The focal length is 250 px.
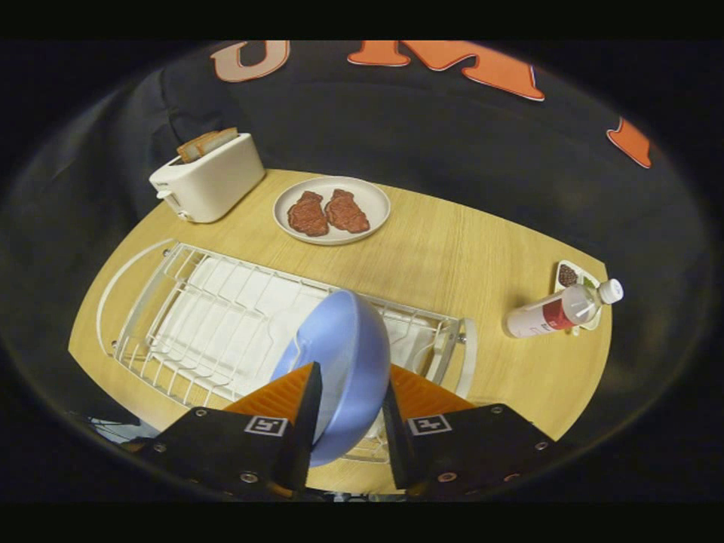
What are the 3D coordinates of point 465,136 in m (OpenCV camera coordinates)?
(0.199, -0.291, 0.366)

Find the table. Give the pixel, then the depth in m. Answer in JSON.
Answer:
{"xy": [456, 257], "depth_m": 0.367}

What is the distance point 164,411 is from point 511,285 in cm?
60.3

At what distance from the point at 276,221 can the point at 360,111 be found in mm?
310

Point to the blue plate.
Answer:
[343,354]

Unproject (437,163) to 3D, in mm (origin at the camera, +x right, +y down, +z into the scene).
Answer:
(160, -256, 448)

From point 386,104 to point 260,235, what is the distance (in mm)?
365

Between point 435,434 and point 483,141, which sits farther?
point 483,141

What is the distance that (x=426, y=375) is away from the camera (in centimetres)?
27.5

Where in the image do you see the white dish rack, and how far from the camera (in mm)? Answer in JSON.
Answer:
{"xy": [215, 316], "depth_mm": 303}

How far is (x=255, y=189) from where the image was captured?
0.427 meters

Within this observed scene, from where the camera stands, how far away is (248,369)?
274 millimetres

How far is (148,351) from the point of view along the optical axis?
0.265 meters

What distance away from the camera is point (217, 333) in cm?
29.2

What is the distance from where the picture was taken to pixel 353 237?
1.156 ft

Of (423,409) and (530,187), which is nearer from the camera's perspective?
(423,409)

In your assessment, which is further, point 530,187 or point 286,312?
point 530,187

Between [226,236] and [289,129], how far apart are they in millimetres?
344

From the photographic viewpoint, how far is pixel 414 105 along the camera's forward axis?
34.5 cm

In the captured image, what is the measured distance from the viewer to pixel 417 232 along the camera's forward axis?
0.382 metres
